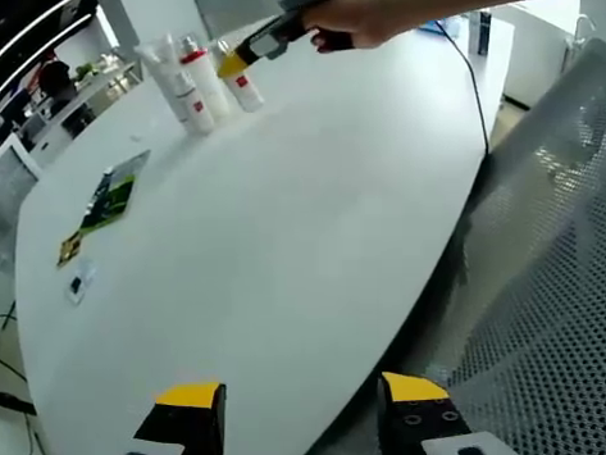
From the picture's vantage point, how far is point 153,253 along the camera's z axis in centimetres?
27.5

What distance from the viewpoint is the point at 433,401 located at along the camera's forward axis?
76 mm

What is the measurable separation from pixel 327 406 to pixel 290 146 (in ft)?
0.936

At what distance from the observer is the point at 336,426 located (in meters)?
0.153

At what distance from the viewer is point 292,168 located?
0.305 metres

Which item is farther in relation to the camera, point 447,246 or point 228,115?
point 228,115

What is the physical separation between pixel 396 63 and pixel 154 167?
49.0cm

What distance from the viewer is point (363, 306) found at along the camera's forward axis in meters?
0.199

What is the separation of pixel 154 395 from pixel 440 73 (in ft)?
2.098

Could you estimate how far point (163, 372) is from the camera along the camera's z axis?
0.193 meters

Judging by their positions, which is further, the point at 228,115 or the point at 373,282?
the point at 228,115

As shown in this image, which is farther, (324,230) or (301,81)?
(301,81)

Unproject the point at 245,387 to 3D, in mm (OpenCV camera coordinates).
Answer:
(-44, 120, 177)

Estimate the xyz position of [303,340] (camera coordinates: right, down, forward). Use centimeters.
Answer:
(0.0, 8.4, 19.2)

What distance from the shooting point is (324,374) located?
174mm

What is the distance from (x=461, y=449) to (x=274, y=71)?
625 millimetres

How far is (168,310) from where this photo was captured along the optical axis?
0.228m
